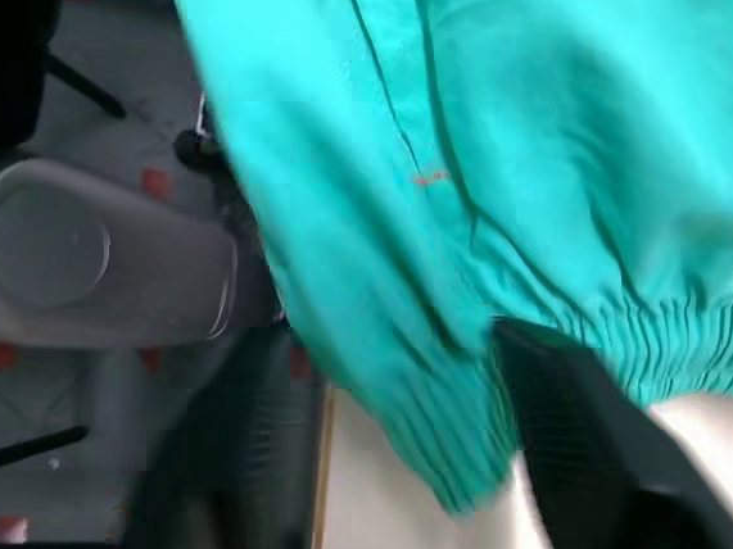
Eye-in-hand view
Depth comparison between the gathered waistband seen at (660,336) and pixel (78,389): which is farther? Pixel (78,389).
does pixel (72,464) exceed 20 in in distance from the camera Yes.
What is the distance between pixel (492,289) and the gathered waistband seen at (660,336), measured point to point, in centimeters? 3.9 cm.
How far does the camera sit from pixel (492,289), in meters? 0.104 m.
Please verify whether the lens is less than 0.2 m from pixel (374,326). Yes.
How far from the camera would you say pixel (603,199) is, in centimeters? 10.6 cm.
